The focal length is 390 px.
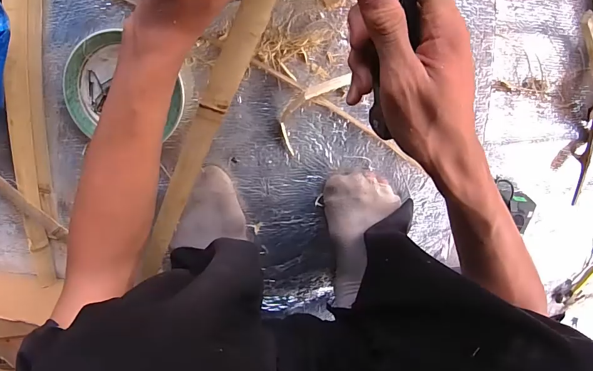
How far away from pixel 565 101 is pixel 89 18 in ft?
2.070

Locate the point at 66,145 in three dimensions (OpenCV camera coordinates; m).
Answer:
(-0.274, -0.043, 0.399)

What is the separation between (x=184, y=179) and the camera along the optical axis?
363 mm

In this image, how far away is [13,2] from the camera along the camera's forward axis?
27.5cm

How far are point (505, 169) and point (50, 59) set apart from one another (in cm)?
60.1

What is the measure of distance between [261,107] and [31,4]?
0.275 metres

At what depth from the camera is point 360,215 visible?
453 millimetres

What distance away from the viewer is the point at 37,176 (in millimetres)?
394

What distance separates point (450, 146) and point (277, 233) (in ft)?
0.980

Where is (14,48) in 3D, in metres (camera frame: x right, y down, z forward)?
(-0.289, -0.138, 0.301)

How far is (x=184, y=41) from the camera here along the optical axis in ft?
0.772

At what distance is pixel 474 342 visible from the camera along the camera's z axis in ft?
0.685

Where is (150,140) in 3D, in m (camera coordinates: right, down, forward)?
(-0.110, -0.033, 0.273)

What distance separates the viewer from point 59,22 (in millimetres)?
322

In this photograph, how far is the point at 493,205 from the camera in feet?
0.821

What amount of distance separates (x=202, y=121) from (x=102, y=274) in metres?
0.163

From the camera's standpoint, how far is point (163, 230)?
409 mm
